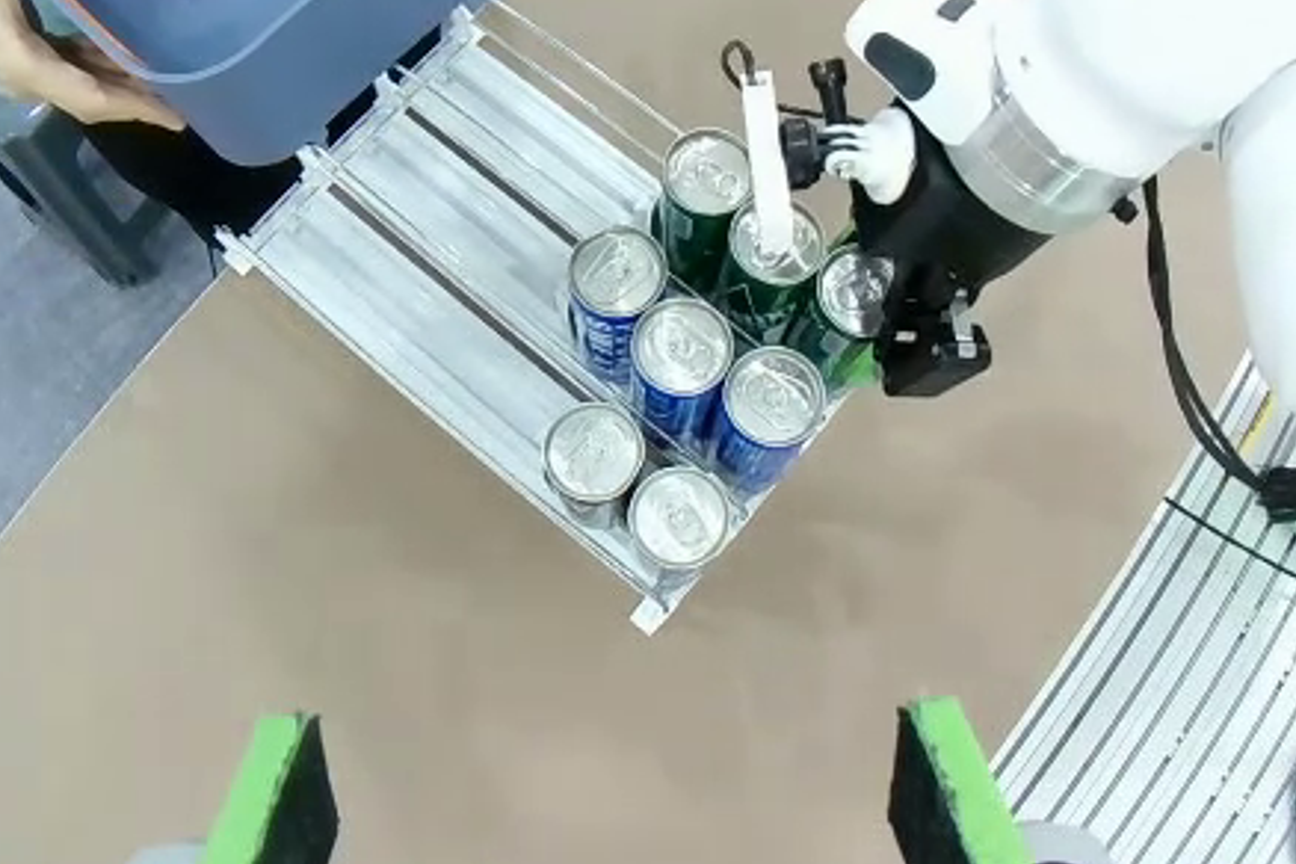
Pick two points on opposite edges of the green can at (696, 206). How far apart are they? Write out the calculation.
True size ≈ 3.7 cm
Opposite edges: (665, 194), (731, 220)
Size in pixels = √((731 − 665)² + (220 − 194)²) = 71 px
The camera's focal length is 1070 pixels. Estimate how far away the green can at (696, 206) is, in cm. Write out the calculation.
Depth = focal length × true size / size in pixels = 1070 × 3.7 / 71 = 55.8 cm
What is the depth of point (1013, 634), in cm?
63.7
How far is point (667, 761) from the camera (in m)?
0.62
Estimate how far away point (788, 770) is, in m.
0.62
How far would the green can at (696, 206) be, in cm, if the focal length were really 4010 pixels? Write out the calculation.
Depth = focal length × true size / size in pixels = 4010 × 3.7 / 71 = 209.0 cm
